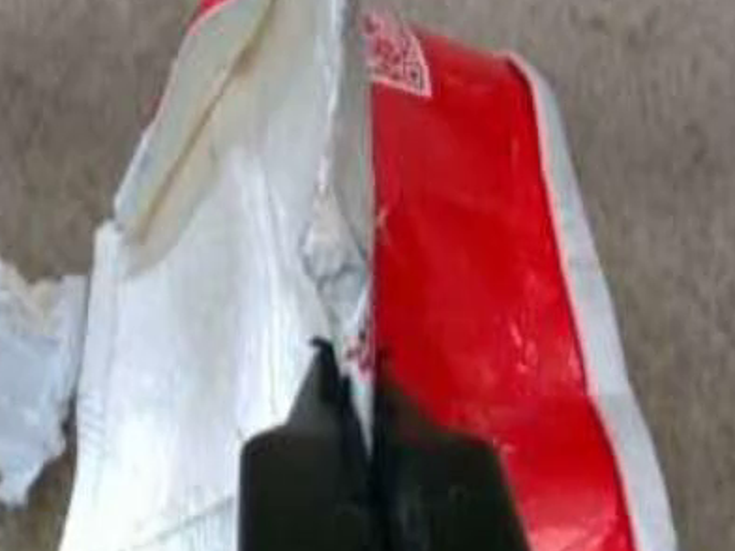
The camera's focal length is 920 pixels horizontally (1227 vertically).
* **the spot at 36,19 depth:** 24.3 cm
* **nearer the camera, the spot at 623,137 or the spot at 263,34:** the spot at 263,34
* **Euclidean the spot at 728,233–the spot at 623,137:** 2.9 cm
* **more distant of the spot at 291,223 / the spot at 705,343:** the spot at 705,343
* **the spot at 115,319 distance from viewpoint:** 17.4 cm
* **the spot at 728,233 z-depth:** 21.0 cm
